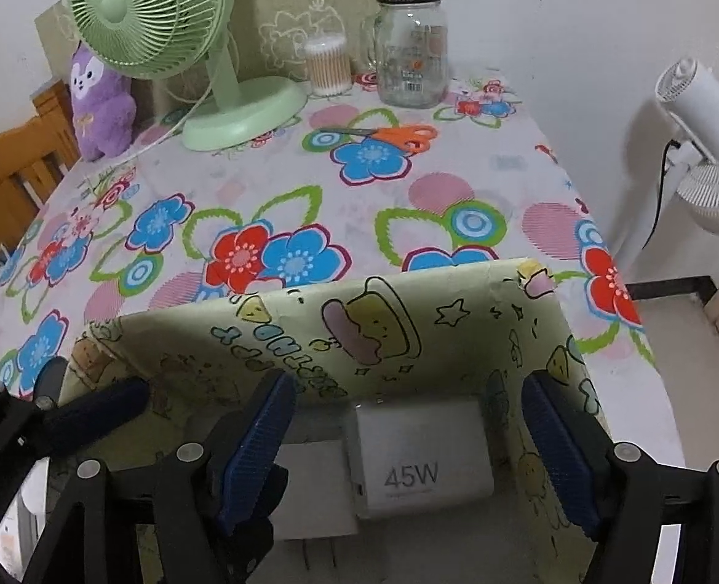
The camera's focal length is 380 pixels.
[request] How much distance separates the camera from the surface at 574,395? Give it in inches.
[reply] It's roughly 3.8 inches from the lens.
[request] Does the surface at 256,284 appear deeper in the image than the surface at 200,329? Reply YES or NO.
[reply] YES.
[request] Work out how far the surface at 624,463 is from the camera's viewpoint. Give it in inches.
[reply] About 2.4 inches.
